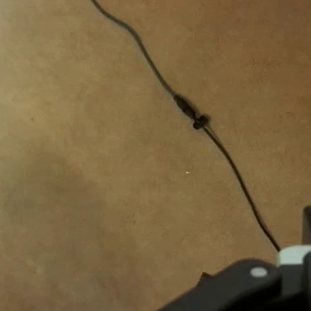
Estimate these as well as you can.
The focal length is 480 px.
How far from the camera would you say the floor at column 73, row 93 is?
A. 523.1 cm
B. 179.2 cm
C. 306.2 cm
B. 179.2 cm
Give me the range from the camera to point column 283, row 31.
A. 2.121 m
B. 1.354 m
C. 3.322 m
B. 1.354 m
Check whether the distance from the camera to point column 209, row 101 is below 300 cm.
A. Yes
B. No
A. Yes
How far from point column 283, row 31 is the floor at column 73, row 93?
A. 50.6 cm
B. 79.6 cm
B. 79.6 cm
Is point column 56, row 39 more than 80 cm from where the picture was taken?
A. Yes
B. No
A. Yes
